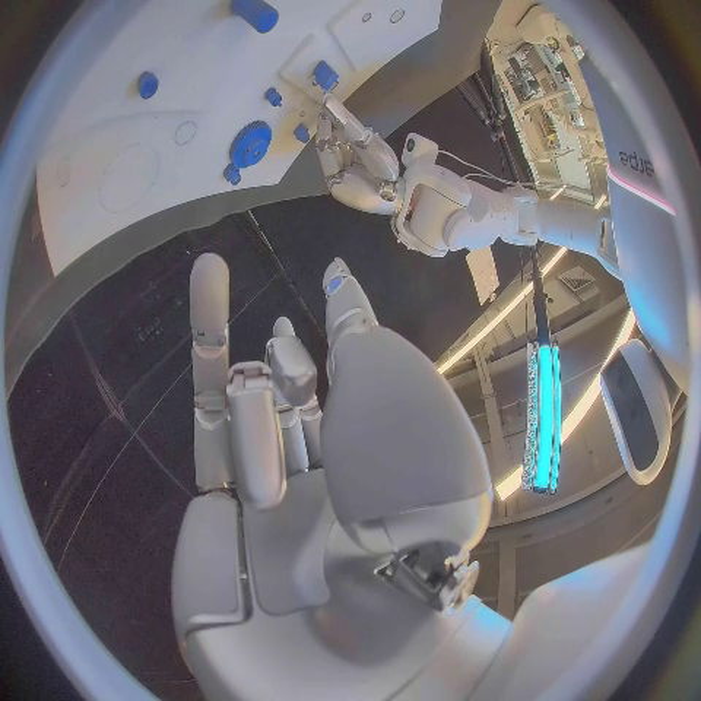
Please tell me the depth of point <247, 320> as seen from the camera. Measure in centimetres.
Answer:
Around 80.1 centimetres
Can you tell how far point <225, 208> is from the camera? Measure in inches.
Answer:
Around 11.3 inches
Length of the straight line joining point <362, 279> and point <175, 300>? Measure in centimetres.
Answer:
Around 89.3 centimetres
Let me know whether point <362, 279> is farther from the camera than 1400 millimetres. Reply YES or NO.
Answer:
NO
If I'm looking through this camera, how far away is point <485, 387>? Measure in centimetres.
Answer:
Around 215.7 centimetres
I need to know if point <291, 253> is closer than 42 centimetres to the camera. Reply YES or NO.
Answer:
NO
